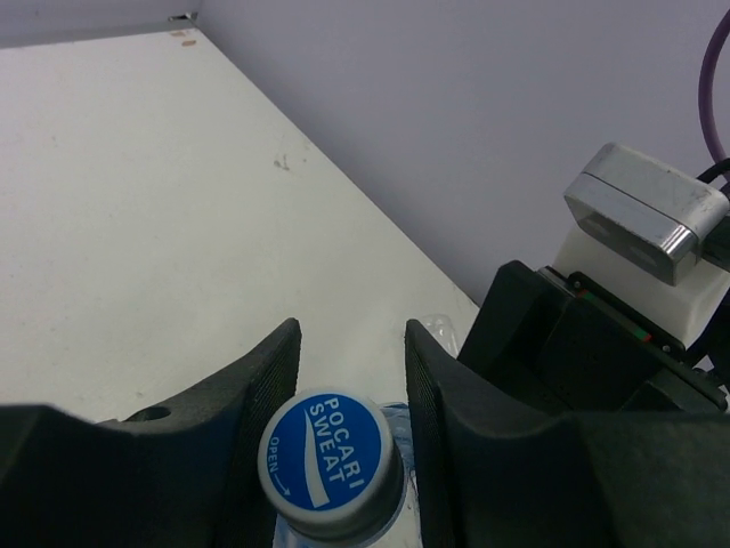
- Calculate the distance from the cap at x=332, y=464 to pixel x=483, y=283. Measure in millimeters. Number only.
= 708
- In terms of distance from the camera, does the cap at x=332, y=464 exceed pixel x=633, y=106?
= no
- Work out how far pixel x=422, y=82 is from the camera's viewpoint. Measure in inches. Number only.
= 25.4
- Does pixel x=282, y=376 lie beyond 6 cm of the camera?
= yes
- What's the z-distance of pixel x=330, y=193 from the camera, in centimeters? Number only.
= 65.9
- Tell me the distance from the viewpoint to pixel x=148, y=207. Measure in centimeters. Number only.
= 46.2
